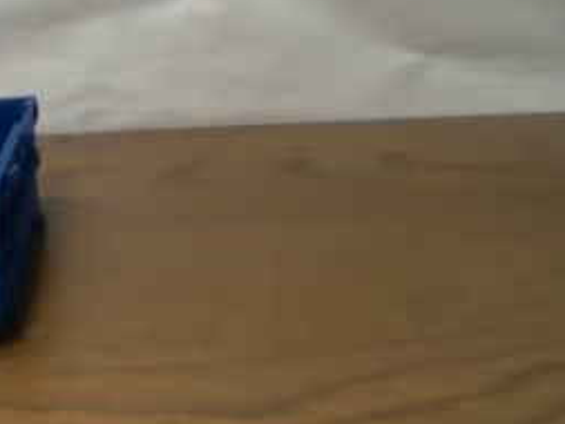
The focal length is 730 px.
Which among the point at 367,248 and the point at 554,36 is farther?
the point at 554,36

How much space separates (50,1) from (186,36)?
4.30 inches

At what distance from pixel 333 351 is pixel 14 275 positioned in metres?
0.171

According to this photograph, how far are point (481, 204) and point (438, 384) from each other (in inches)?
7.47

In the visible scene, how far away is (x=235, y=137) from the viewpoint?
0.607 m

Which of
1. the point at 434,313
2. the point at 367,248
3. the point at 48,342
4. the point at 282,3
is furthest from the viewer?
the point at 282,3

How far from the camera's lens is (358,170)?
0.561 metres

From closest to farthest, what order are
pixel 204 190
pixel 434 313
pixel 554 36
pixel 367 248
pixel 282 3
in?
pixel 434 313 < pixel 367 248 < pixel 204 190 < pixel 282 3 < pixel 554 36

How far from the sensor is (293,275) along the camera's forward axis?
17.22 inches

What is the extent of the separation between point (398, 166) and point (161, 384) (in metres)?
0.284

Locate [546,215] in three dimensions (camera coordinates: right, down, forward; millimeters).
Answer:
(162, 3, 513)

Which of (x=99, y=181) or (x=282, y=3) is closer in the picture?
(x=99, y=181)

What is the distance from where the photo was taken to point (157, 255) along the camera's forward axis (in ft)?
1.470

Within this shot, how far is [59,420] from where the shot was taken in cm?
32.2

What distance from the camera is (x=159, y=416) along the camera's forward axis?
13.00 inches

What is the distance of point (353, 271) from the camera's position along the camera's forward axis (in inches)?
17.55

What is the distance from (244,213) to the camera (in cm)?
49.8

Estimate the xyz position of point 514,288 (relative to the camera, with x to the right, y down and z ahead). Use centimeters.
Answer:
(12.4, 4.3, 44.0)

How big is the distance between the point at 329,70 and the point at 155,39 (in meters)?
0.141

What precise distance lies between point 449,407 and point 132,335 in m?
0.156

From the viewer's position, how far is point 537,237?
49.0 cm

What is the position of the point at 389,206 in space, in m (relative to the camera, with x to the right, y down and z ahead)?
(0.068, -0.003, 0.516)

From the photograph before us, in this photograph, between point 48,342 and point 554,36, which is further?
point 554,36
